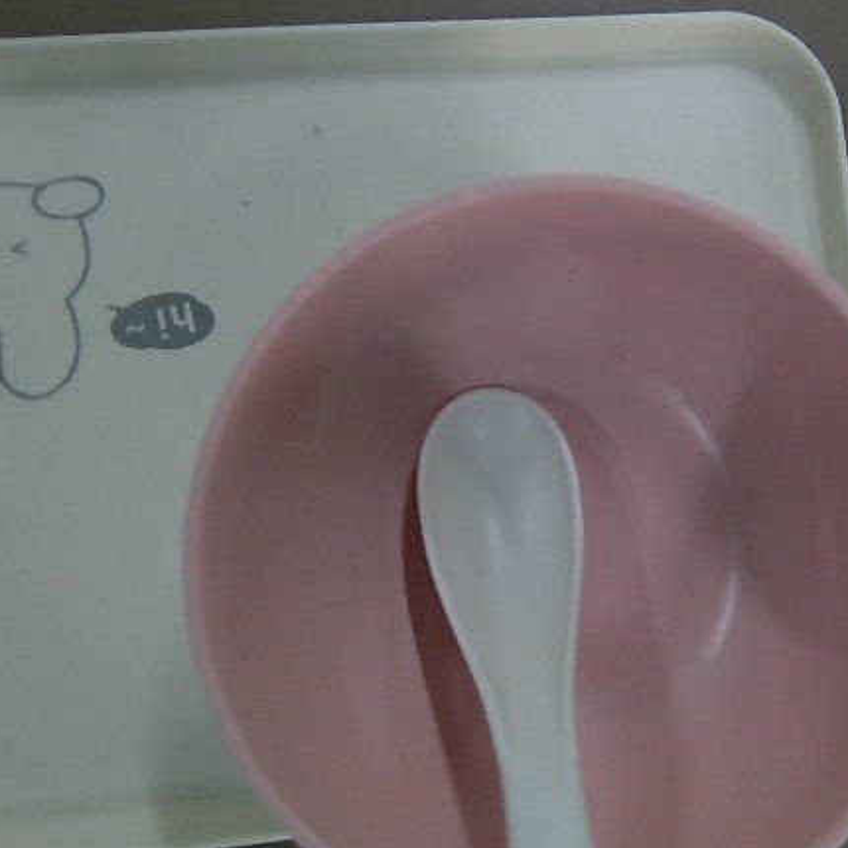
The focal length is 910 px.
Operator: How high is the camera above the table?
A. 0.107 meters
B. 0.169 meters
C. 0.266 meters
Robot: C. 0.266 meters
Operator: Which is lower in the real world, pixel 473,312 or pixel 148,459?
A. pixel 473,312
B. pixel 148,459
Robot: B. pixel 148,459
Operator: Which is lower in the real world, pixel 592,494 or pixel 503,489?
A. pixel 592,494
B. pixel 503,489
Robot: A. pixel 592,494
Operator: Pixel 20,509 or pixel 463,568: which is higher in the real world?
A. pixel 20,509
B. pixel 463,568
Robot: B. pixel 463,568
